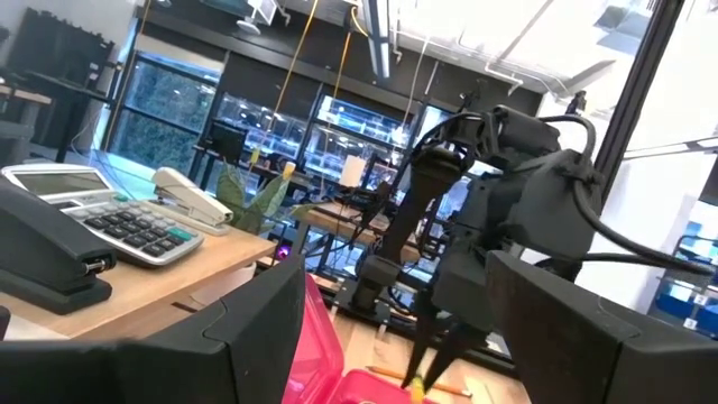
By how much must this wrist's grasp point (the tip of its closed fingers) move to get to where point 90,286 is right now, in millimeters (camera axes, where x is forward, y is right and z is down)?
(127, -189, 34)

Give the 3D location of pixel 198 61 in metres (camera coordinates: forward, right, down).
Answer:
(3.739, -1.709, -1.495)

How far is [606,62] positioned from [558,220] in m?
4.185

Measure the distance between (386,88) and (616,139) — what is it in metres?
3.523

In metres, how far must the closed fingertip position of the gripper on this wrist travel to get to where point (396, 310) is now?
0.729

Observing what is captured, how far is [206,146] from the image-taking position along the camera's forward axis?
341.0 cm

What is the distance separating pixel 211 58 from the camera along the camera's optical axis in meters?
3.755

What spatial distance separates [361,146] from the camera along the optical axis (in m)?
3.972

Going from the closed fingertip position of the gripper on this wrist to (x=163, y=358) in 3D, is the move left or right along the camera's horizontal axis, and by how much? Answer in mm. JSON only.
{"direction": "left", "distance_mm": 34}

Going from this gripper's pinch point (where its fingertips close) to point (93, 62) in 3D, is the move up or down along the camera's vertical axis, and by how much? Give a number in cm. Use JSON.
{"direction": "up", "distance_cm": 120.9}

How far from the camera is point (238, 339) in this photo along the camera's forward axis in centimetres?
6.1

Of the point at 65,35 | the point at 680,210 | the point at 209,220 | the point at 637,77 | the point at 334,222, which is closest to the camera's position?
the point at 209,220

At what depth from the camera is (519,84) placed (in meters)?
4.198

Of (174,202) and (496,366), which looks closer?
(174,202)

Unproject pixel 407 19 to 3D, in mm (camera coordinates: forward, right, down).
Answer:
(3798, 472, -1952)

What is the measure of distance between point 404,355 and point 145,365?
0.688 metres

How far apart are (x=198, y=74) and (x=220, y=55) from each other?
0.306 metres

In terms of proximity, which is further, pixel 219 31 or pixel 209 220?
pixel 219 31

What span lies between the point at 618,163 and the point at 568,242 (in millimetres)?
576

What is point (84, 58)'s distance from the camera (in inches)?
115.18

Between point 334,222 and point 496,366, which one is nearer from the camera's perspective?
point 496,366

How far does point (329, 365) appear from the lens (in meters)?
0.451

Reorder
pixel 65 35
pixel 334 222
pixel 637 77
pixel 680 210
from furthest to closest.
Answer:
1. pixel 680 210
2. pixel 65 35
3. pixel 334 222
4. pixel 637 77

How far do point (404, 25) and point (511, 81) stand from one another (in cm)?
141.0

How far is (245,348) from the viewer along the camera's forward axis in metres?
0.064

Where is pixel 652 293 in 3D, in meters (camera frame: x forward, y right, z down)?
(3.514, 2.832, 0.861)

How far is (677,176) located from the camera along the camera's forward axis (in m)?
3.585
